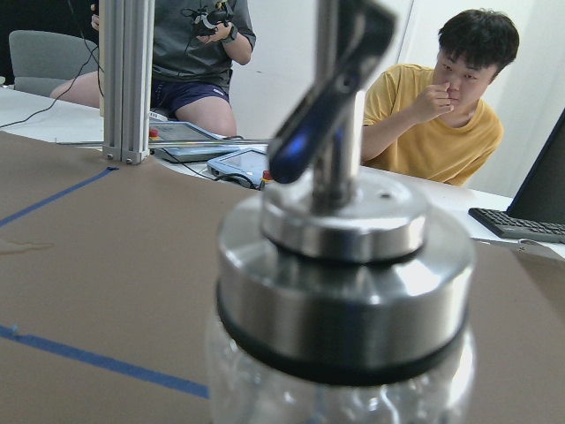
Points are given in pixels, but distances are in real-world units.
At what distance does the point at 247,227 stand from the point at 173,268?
0.223 metres

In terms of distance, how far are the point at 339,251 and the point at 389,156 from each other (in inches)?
48.50

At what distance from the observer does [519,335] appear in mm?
416

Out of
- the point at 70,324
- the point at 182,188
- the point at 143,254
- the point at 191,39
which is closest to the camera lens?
the point at 70,324

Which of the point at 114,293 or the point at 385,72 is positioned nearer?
the point at 114,293

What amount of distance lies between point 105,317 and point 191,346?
3.03 inches

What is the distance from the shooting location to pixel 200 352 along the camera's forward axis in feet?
1.046

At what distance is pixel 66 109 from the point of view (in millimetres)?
1333

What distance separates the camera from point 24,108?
125.4 cm

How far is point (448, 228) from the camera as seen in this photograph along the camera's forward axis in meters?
0.275

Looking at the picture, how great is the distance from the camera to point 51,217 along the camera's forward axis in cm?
46.7

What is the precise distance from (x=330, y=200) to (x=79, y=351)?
0.751 feet

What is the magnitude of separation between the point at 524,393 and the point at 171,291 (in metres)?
0.319

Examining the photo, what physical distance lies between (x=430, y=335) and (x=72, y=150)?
65.9 cm

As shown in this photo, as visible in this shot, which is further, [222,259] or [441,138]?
[441,138]

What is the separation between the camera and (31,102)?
1326 mm

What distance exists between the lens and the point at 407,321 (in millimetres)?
187

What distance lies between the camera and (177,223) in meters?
0.510

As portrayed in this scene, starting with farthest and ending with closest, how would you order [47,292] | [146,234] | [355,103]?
1. [146,234]
2. [47,292]
3. [355,103]

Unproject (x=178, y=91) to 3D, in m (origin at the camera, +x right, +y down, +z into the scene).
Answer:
(-0.409, -0.466, 1.594)

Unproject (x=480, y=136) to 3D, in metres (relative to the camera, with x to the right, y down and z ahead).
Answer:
(0.643, -0.242, 1.332)

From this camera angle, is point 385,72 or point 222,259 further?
point 385,72

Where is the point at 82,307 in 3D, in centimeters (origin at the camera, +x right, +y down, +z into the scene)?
(-16.8, 8.1, 34.1)
